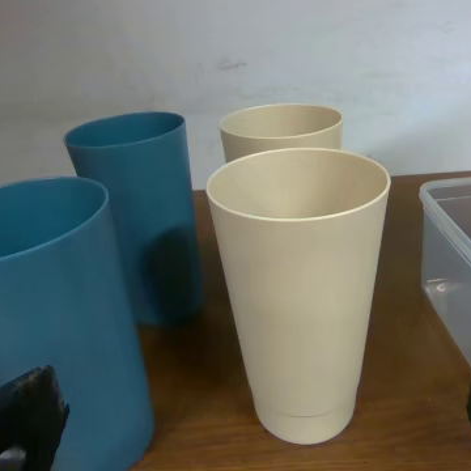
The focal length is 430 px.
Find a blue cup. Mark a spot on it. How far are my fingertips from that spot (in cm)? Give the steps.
Where the fingertips would meet: pixel (266, 386), depth: about 9.5 cm
Blue cup: pixel (128, 148), depth: about 28.2 cm
Ahead = object depth - fingertip depth = 28.2 - 9.5 = 18.7 cm
Right of the fingertips: about -9.3 cm
Down from the fingertips: about -9.2 cm
Total distance = sqrt(ahead^2 + right^2 + down^2) = sqrt(18.7^2 + (-9.3)^2 + (-9.2)^2) = 22.8 cm
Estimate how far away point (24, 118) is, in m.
0.573
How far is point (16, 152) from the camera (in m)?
0.596
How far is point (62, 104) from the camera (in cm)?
56.4
